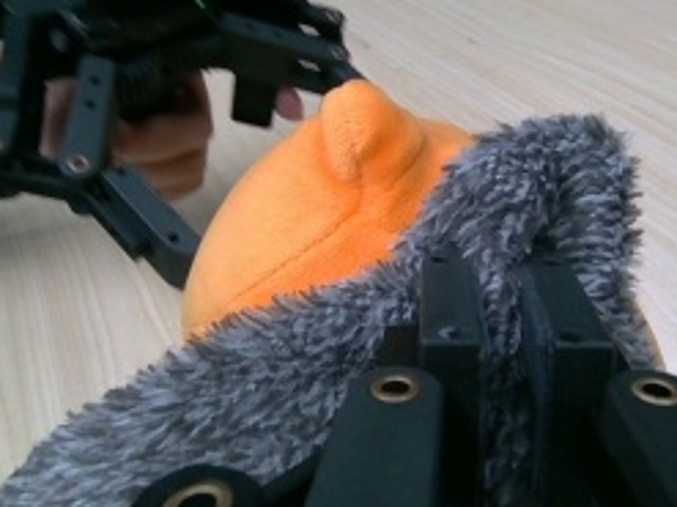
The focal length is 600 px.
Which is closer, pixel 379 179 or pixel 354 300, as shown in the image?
pixel 354 300

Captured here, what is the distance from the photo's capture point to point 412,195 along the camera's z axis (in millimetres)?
153

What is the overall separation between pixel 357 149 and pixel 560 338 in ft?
0.30

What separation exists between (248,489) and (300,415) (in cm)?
3.3

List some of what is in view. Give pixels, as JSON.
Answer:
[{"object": "orange plush toy", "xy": [302, 220]}]

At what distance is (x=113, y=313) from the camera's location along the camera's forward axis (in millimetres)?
304

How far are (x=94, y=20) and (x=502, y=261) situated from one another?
7.28 inches

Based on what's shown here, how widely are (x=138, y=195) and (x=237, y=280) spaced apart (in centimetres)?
5.5

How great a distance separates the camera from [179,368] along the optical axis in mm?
97

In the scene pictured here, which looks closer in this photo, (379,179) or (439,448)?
(439,448)

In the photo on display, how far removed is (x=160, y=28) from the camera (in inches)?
9.01

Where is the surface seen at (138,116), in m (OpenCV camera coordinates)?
(-0.078, -0.055, 0.250)

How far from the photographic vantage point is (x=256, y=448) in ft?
0.30

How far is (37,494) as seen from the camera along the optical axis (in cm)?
9.0

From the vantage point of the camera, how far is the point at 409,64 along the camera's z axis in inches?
16.21

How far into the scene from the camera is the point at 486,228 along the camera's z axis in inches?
4.12

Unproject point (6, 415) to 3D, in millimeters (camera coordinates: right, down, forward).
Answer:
(-138, 68, 275)

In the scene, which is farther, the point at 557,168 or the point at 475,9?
the point at 475,9
